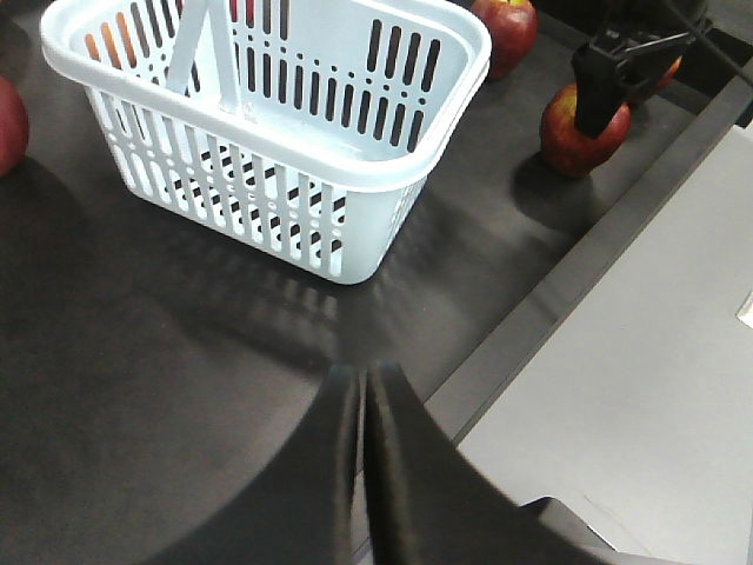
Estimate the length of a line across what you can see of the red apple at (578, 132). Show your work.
Physical size ~ 6.9 cm
Edges: (541, 118), (617, 148)
Size in the image = sqrt((617 - 541)**2 + (148 - 118)**2) = 82 px
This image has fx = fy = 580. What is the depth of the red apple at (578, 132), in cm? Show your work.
Distance from the camera = focal length * physical size / size in the image = 580 * 6.9 / 82 = 48.8 cm
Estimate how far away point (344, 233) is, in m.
0.396
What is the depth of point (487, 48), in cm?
40.9
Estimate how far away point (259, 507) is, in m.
0.068
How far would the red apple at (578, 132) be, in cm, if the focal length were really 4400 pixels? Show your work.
Distance from the camera = focal length * physical size / size in the image = 4400 * 6.9 / 82 = 370.2 cm
